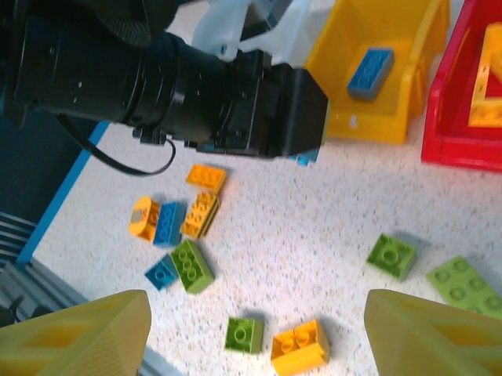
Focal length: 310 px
Q: Can you see whether the small green brick at x=393, y=256 or the blue brick at x=369, y=78 is farther from the camera?
(1) the small green brick
(2) the blue brick
A: (2) the blue brick
Q: From the camera's point of view, is the yellow bin at x=410, y=27 or the orange-yellow lego at x=300, y=348 farther away?
(1) the orange-yellow lego
(2) the yellow bin
A: (2) the yellow bin
Q: Hey, how wide's the blue brick at x=369, y=78?
(1) 70 mm
(2) 35 mm
(3) 50 mm
(4) 99 mm
A: (2) 35 mm
